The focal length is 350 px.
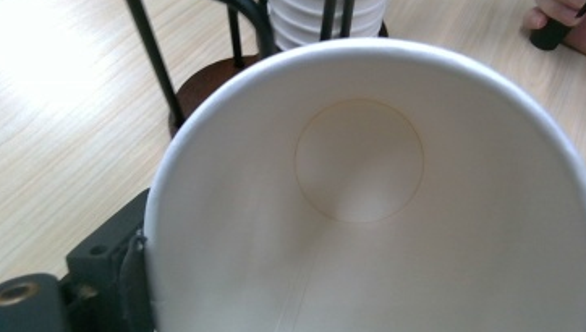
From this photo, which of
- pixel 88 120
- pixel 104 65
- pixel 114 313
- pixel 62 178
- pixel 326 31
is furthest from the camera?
pixel 104 65

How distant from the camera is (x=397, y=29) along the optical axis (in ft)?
1.003

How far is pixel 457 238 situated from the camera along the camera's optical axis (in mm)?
87

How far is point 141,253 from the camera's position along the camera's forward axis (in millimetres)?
67

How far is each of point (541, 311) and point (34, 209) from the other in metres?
0.243

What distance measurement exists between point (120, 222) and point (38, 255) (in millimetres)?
167

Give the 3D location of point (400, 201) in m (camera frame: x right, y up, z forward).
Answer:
(0.034, -0.011, 0.109)

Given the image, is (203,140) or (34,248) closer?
(203,140)

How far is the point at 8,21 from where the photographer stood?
0.288 meters

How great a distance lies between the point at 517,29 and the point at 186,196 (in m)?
0.359

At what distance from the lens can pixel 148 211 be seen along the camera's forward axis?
0.067 meters

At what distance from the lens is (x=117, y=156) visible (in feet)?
0.749

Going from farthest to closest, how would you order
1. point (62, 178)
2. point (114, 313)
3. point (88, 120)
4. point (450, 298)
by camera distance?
point (88, 120), point (62, 178), point (450, 298), point (114, 313)

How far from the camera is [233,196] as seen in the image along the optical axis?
0.285ft

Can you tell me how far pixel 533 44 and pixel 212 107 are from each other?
35.1 centimetres

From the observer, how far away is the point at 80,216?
20.7 cm

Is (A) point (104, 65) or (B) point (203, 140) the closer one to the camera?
(B) point (203, 140)

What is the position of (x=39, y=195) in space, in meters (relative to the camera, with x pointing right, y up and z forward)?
(-0.150, -0.017, 0.212)

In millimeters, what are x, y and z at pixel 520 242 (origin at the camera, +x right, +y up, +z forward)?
(46, -16, 69)

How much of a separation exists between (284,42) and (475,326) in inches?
8.96

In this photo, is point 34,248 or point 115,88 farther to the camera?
point 115,88

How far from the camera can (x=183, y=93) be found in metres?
0.242
